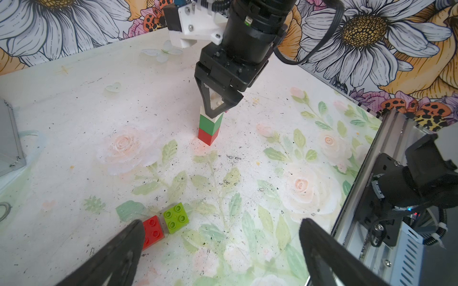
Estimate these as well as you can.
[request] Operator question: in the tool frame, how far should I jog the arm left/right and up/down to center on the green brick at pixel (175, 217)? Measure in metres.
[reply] Left: 0.074 m; down: 0.123 m.
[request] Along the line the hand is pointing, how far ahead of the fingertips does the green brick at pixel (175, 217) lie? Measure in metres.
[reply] Approximately 0.106 m.
